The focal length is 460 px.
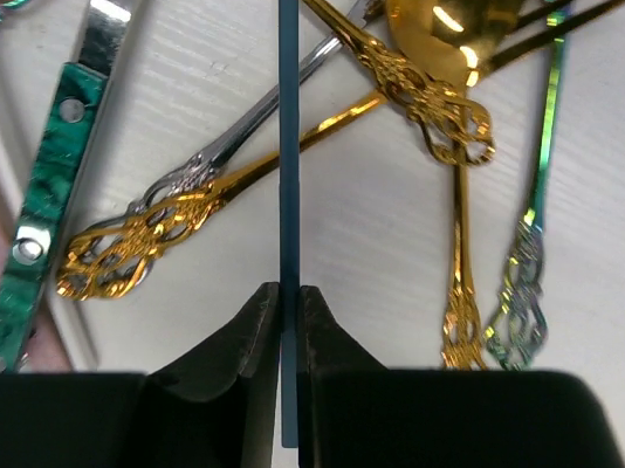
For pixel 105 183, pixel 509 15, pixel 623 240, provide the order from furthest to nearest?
pixel 623 240 > pixel 105 183 > pixel 509 15

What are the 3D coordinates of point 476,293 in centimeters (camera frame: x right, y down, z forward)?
(6.3, 2.3, 17.5)

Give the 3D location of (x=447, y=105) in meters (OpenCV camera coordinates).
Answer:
(0.042, -0.040, 0.142)

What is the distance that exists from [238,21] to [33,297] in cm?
10.7

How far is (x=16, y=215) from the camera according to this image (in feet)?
0.495

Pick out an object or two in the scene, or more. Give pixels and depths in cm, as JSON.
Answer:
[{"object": "thin dark rod", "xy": [287, 130], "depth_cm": 14.0}, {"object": "iridescent fork", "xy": [535, 188], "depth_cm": 16.0}, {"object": "gold openwork handle", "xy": [138, 241], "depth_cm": 15.3}, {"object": "gold spoon", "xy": [465, 2], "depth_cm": 12.1}]

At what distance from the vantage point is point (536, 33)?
0.460ft

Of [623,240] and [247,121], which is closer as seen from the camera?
[247,121]

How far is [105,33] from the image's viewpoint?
5.02 inches

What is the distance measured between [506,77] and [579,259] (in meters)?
0.076

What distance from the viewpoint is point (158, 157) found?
0.148m

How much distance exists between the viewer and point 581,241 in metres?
0.171

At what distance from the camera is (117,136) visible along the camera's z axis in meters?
0.145

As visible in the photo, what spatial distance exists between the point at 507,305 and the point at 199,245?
12.0cm

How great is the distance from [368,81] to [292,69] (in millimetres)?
24

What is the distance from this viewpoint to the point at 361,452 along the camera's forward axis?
0.034 m

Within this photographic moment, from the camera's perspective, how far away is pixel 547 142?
0.154 meters

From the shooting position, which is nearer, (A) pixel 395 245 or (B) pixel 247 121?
(B) pixel 247 121
